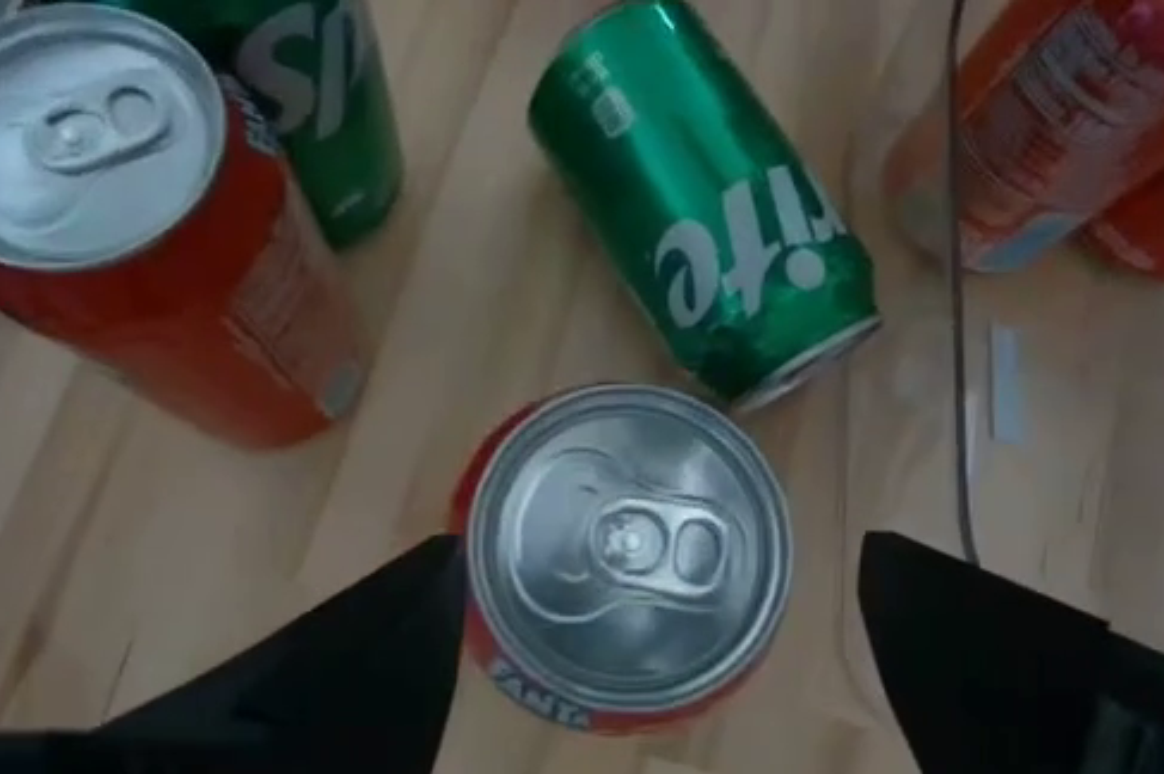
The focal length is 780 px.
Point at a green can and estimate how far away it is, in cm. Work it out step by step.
Location: (711, 204)
Edge pixels: (610, 257), (784, 138)
Size in the image = sqrt((784 - 610)^2 + (257 - 138)^2) = 211 px
True size ≈ 6.0 cm
Distance from the camera = focal length * true size / size in the image = 780 * 6.0 / 211 = 22.2 cm
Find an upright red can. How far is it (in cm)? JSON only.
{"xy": [622, 562], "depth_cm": 12.6}
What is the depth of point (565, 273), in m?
0.270
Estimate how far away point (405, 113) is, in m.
0.280
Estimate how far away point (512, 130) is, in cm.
28.1
